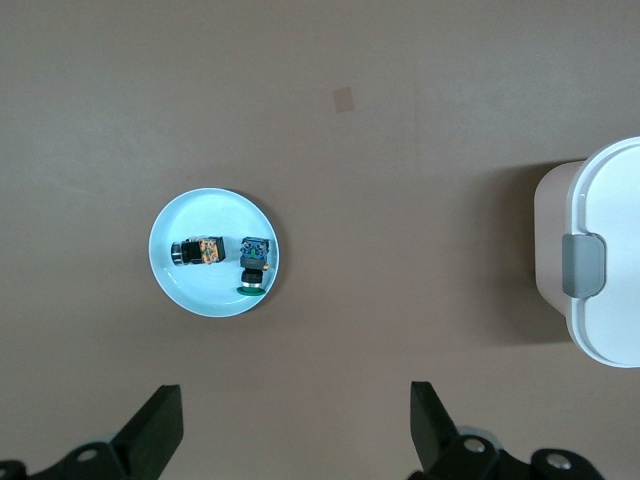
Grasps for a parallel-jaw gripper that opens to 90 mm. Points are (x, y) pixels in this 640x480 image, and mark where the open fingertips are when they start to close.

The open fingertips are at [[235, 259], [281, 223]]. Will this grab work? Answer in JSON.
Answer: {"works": true}

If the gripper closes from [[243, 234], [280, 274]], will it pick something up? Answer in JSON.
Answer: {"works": false, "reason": "off_balance"}

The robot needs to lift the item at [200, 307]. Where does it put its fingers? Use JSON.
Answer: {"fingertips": [[234, 280], [255, 311]]}

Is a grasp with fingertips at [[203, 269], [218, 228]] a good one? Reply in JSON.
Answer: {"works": true}

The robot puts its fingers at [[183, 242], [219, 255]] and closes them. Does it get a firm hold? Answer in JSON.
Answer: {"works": false, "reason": "too_narrow"}

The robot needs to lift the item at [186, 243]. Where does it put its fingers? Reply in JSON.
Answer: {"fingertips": [[199, 229], [203, 267]]}

